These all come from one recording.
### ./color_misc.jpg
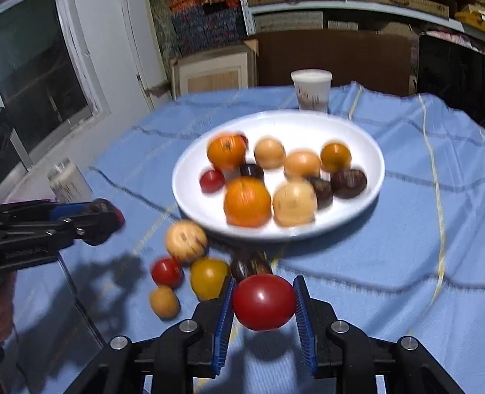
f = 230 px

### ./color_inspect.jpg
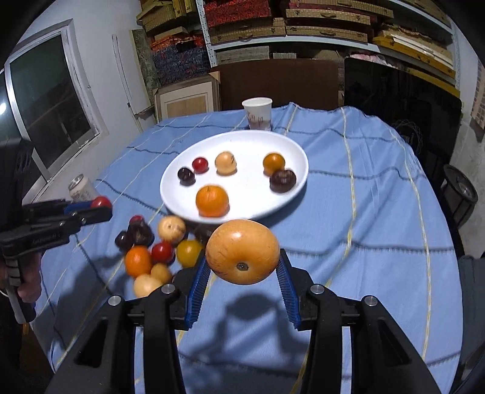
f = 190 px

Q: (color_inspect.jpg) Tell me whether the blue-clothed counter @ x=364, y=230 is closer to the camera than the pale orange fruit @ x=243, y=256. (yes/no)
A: No.
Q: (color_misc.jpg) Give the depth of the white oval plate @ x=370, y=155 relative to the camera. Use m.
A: ~0.25 m.
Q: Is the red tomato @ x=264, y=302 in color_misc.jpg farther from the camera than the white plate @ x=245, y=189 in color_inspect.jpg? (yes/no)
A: No.
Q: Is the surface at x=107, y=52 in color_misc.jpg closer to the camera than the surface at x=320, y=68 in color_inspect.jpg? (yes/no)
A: No.
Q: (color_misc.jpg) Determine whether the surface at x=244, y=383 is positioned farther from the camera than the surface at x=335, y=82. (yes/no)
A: No.
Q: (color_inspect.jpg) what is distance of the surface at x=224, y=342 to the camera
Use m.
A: ~0.16 m.
